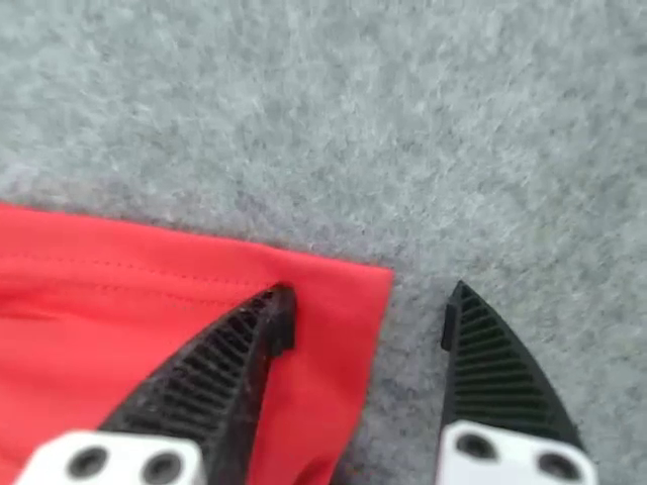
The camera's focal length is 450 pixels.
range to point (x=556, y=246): 127 millimetres
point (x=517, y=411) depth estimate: 84 millimetres
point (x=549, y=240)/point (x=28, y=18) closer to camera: point (x=28, y=18)
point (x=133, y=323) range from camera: 122 millimetres
